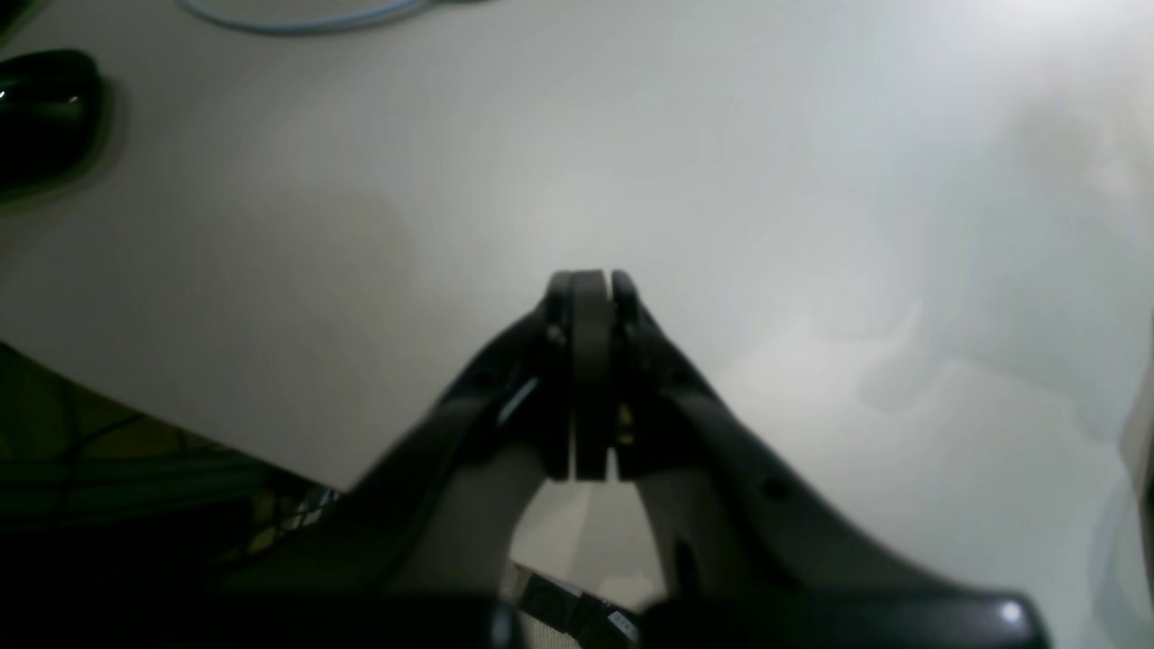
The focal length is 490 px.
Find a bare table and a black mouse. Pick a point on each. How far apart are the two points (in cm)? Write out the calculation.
Bare table: at (721, 181), depth ≈ 21.2 cm
Black mouse: at (45, 118), depth ≈ 24.2 cm
Offset in the image plane ≈ 33.6 cm
Depth offset = 24.2 - 21.2 = 3.0 cm
Straight-line distance = sqrt(offset in the image plane^2 + depth offset^2) = sqrt(33.6^2 + 3.0^2) = 33.7 cm
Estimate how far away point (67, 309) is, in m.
0.228
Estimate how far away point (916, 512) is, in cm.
17.7
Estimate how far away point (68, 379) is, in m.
0.220
